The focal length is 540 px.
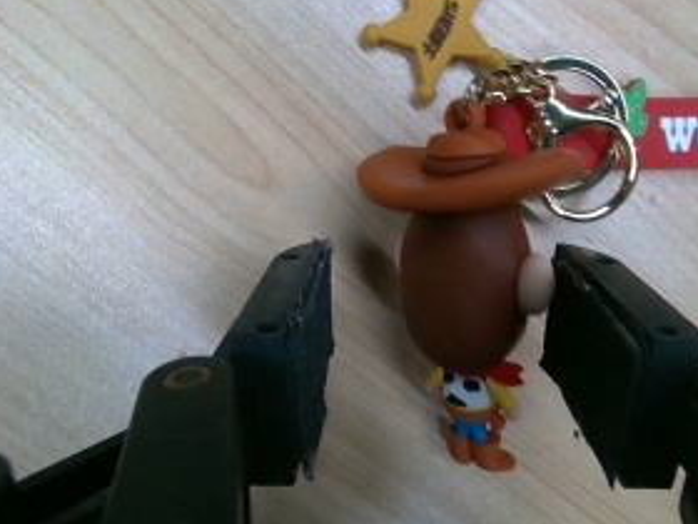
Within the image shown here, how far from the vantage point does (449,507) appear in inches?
4.99

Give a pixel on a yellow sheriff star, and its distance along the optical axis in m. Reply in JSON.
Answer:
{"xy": [439, 28], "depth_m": 0.113}

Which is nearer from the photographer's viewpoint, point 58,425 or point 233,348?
point 233,348

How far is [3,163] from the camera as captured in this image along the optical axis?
110 millimetres

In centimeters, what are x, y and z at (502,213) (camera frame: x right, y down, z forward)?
(2.3, -0.7, 7.9)

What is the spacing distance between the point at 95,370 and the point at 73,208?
33 millimetres

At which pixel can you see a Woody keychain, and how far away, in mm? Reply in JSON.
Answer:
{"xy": [464, 278], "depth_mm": 80}

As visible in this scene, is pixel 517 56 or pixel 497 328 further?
pixel 517 56

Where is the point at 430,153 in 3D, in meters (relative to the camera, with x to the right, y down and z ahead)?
(0.012, -0.016, 0.078)

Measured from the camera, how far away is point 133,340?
0.381 feet

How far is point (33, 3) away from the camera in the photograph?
0.355 feet

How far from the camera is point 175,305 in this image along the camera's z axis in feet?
0.38

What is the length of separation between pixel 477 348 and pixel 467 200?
0.086ft

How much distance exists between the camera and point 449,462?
12.6 centimetres

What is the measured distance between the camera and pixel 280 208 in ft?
0.38

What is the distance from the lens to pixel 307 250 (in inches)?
3.81

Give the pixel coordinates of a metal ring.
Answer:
(574, 121)

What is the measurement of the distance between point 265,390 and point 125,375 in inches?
2.25

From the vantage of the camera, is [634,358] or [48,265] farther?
[48,265]

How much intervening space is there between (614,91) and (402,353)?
7.4cm
